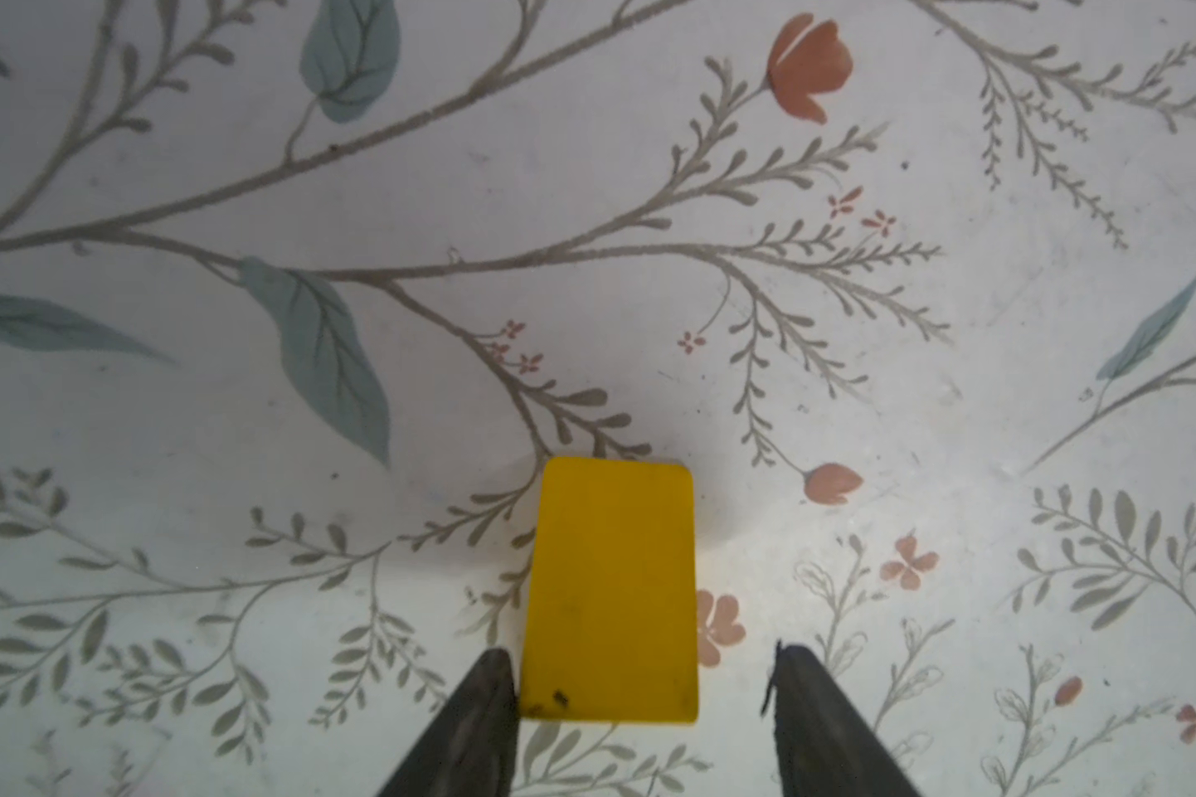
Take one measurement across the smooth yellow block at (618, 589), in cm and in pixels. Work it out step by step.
Real span ~ 2.8 cm
Edge pixels: (530, 587), (695, 591)
Apparent span = sqrt((695 - 530)**2 + (591 - 587)**2) = 165 px
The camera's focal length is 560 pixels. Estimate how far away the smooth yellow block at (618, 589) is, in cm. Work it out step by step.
Depth = focal length * real span / apparent span = 560 * 2.8 / 165 = 9.5 cm
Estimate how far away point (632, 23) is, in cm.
9.4
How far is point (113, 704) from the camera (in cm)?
11.3
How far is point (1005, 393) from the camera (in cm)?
11.5
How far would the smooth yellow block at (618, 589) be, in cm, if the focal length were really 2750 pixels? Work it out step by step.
Depth = focal length * real span / apparent span = 2750 * 2.8 / 165 = 46.7 cm
